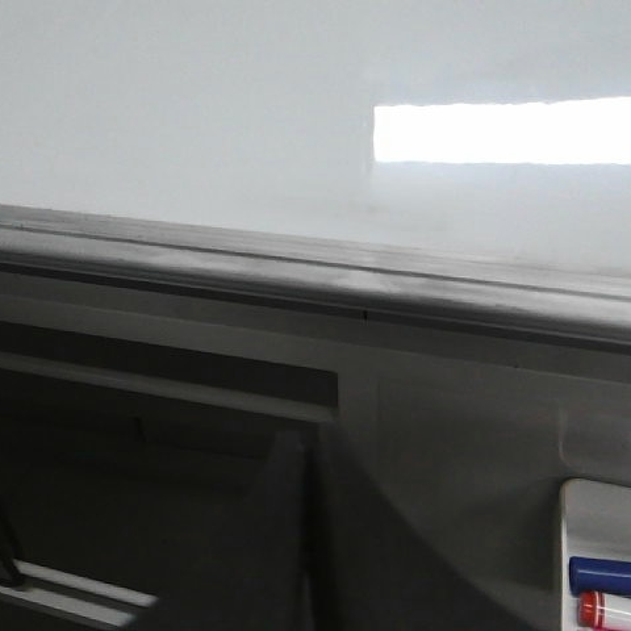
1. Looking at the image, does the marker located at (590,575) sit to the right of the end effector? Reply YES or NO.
YES.
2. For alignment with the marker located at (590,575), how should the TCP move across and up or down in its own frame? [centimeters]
Right: 13.2 cm, down: 15.5 cm.
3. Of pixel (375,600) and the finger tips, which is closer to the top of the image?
The finger tips.
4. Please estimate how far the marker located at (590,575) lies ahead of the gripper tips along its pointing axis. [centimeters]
13.9 cm.
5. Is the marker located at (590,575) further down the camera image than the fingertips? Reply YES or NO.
YES.
